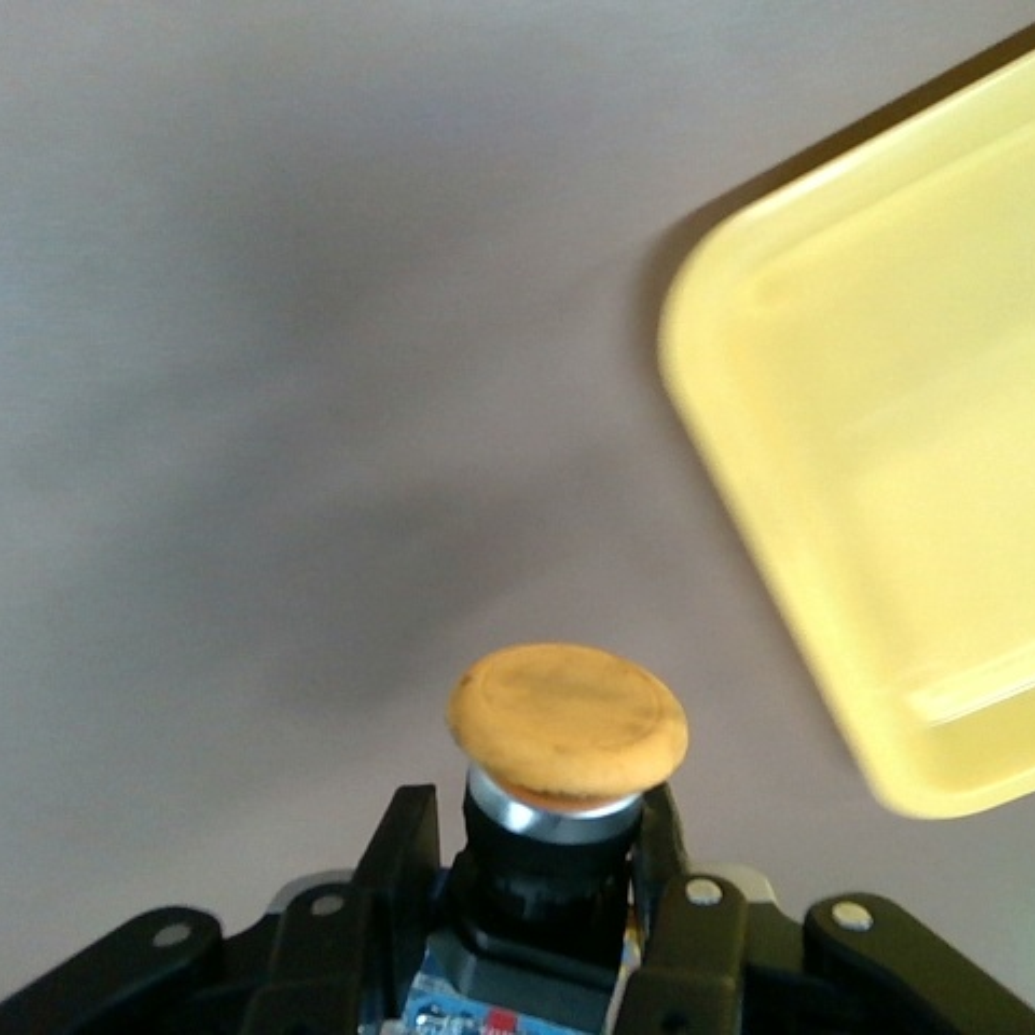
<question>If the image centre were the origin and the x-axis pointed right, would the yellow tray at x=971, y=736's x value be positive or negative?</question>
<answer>positive</answer>
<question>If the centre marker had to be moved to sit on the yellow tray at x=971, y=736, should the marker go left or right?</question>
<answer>right</answer>
